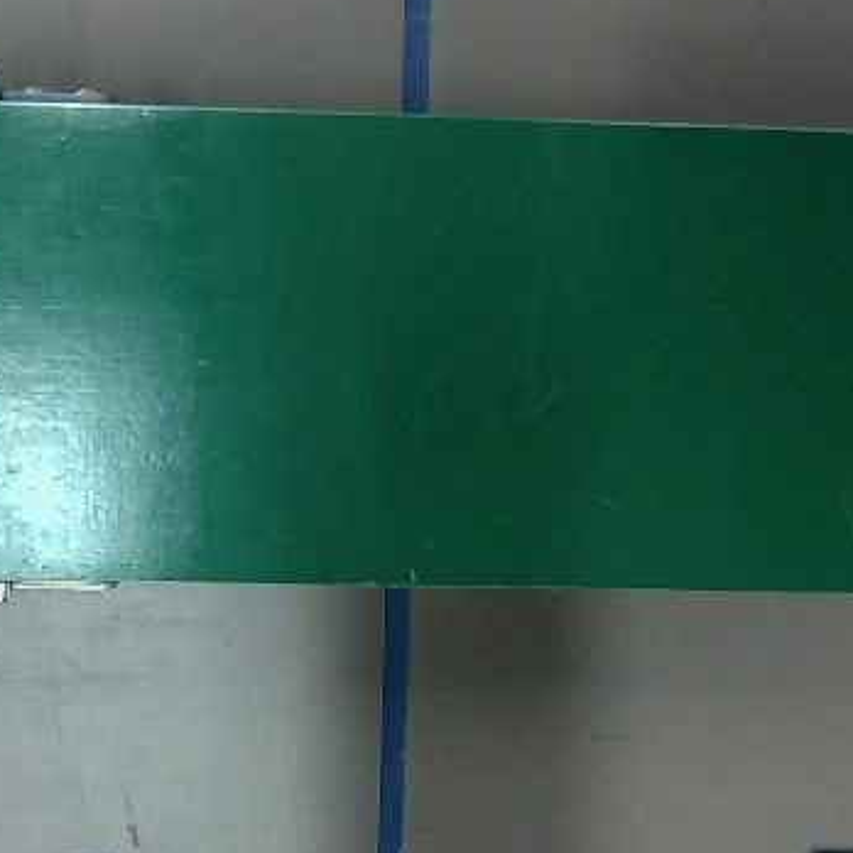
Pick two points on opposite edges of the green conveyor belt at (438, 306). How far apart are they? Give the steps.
Physical span ≈ 14.9 cm
Endpoints: (435, 582), (441, 119)
Span in the image = sqrt((441 - 435)^2 + (582 - 119)^2) = 463 px
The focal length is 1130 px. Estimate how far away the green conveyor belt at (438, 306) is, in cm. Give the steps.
Distance from the camera = focal length * physical span / span in the image = 1130 * 14.9 / 463 = 36.4 cm
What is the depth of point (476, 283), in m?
0.36
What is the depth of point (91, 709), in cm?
44.6
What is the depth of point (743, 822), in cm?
46.8
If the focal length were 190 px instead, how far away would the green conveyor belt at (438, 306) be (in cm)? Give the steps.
Distance from the camera = focal length * physical span / span in the image = 190 * 14.9 / 463 = 6.1 cm
